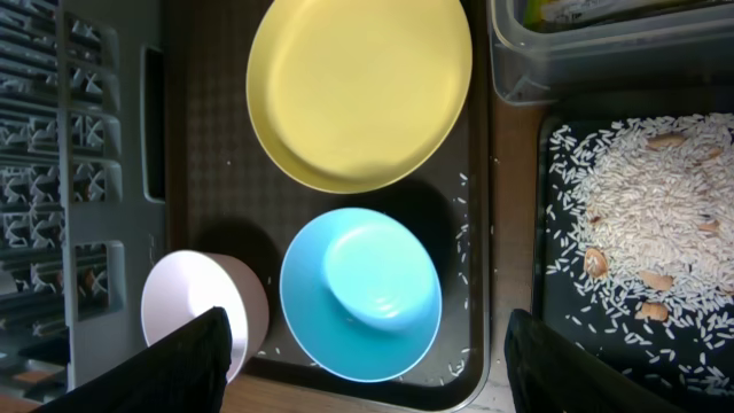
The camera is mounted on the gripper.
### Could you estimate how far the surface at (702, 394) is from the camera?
22.2 cm

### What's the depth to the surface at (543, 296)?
25.3 cm

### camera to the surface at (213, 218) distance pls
35.8 cm

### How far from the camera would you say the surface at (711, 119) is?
21.8 cm

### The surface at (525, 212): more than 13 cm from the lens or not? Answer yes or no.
Yes

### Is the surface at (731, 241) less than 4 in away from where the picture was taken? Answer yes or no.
No

